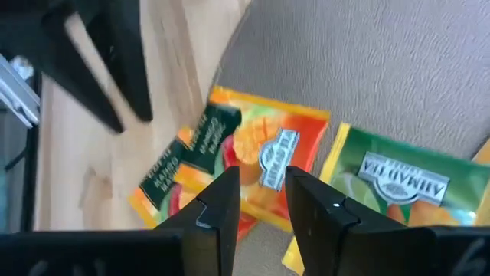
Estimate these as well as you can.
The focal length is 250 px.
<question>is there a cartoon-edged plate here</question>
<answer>No.</answer>
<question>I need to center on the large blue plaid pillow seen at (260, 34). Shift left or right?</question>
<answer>Not in the image.</answer>
